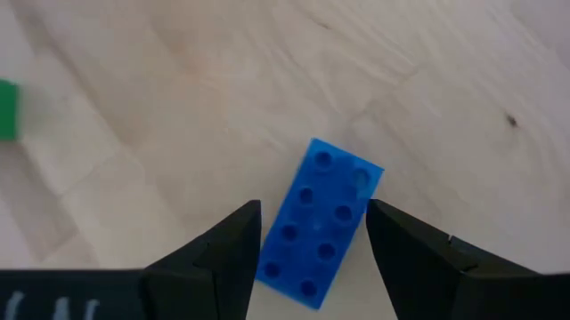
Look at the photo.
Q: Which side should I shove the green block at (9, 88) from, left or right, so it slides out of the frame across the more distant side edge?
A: left
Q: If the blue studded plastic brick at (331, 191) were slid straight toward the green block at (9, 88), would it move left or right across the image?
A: left
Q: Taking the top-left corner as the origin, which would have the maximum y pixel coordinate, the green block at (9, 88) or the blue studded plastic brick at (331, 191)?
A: the blue studded plastic brick
